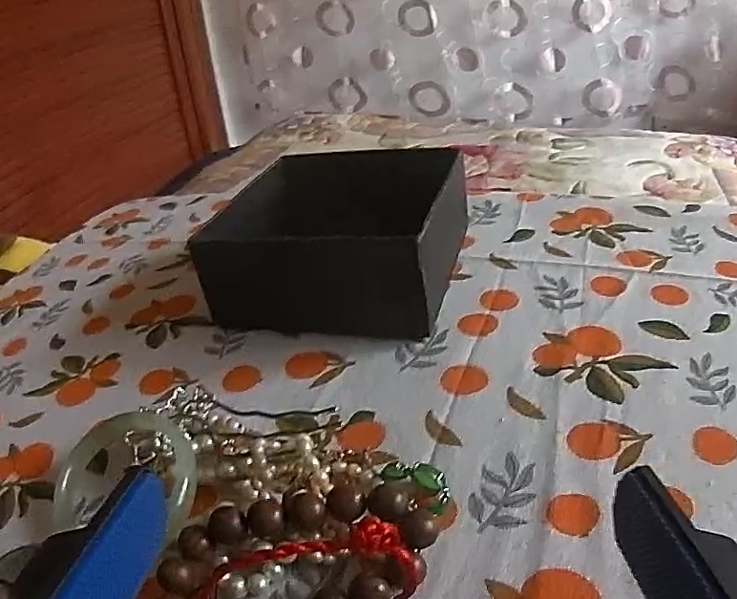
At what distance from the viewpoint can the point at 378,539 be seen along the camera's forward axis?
0.472ft

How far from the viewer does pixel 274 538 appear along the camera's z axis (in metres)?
0.185

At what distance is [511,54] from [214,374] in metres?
2.034

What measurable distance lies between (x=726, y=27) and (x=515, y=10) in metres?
0.781

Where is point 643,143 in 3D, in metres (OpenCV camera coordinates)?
(0.634, -0.365, 1.225)

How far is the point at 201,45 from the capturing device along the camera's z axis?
227.4cm

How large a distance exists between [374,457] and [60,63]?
113.4 centimetres

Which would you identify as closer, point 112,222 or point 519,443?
point 519,443

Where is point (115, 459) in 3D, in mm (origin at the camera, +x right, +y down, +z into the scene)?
(-117, 73, 247)

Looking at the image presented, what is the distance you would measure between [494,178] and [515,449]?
101.3cm

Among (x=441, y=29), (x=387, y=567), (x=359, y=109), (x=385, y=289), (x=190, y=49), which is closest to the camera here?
(x=387, y=567)

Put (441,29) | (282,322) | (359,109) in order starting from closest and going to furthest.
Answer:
(282,322) → (441,29) → (359,109)

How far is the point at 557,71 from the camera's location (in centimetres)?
197.1

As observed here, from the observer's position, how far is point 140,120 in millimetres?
1262

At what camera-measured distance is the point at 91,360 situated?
32.3cm

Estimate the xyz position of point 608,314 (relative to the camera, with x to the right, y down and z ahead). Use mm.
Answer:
(123, 7, 284)

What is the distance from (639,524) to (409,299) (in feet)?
0.633

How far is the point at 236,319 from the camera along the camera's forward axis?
0.322 meters

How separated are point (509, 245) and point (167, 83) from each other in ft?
4.098

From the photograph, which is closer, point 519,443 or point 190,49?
point 519,443

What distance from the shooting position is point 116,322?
35.7 cm

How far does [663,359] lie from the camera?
249mm

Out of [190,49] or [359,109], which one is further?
[359,109]
